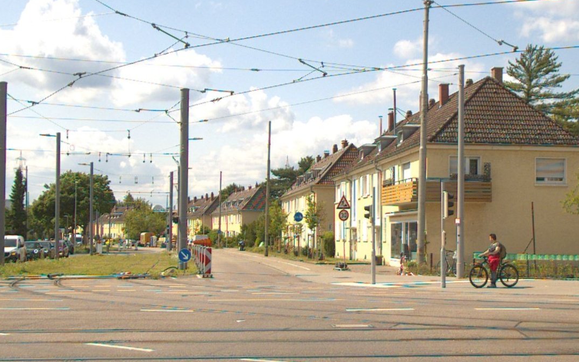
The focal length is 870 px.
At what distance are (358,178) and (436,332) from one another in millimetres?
49632

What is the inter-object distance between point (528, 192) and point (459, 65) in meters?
12.5

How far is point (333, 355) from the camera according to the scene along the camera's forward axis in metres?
10.6

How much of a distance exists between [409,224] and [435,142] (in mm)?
5526

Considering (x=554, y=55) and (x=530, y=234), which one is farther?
(x=554, y=55)

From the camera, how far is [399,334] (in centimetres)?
1293

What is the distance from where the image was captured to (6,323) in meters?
14.5

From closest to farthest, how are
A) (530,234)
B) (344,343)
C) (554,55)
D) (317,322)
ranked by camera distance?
(344,343) → (317,322) → (530,234) → (554,55)

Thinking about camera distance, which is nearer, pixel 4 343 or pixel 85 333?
pixel 4 343

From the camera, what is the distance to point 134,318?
15390 millimetres

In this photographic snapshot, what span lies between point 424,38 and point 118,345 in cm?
3114

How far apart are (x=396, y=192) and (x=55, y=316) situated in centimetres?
3309

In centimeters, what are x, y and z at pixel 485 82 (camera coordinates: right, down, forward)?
(1101, -525, 4843)

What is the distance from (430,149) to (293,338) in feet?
110

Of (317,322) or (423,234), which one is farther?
(423,234)

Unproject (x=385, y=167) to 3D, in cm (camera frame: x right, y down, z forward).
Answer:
(601, -85, 5414)

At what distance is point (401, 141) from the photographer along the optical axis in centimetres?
5423

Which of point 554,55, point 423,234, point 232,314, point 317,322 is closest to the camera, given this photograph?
point 317,322

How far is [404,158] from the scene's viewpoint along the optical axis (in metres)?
49.8

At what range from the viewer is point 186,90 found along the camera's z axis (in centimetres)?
4356

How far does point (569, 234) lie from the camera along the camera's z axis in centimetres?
4566

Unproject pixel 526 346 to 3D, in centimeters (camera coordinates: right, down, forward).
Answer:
(314, 208, 1132)

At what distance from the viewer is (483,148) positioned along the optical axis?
45185 millimetres
